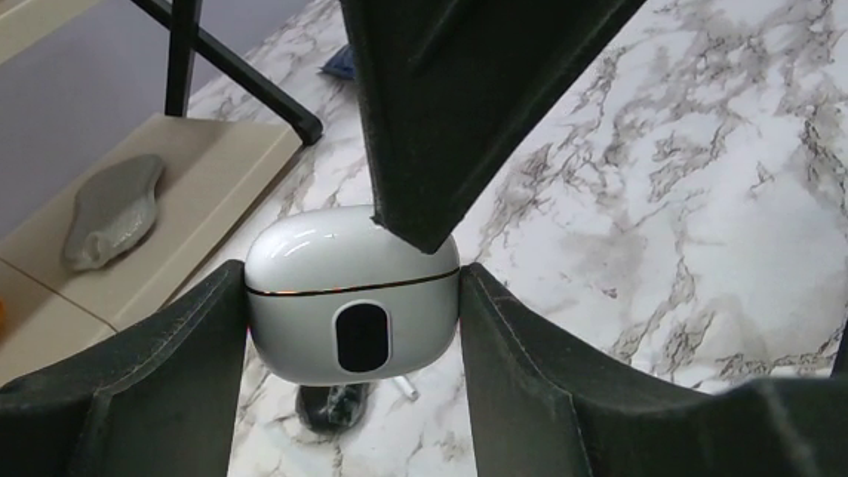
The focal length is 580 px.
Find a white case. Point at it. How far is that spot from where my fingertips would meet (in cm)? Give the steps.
Where the fingertips would meet: at (355, 278), depth ≈ 14.9 cm
White case: at (349, 265), depth ≈ 13.3 cm
Forward = object depth − fingertip depth = 13.3 − 14.9 = -1.6 cm
Right of the fingertips ≈ -0.1 cm
Down from the fingertips ≈ -0.5 cm
Total distance = √(forward² + right² + down²) = √((-1.6)² + (-0.1)² + (-0.5)²) = 1.7 cm
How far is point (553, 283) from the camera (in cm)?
36.1
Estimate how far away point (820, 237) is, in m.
0.326
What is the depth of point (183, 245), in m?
0.470
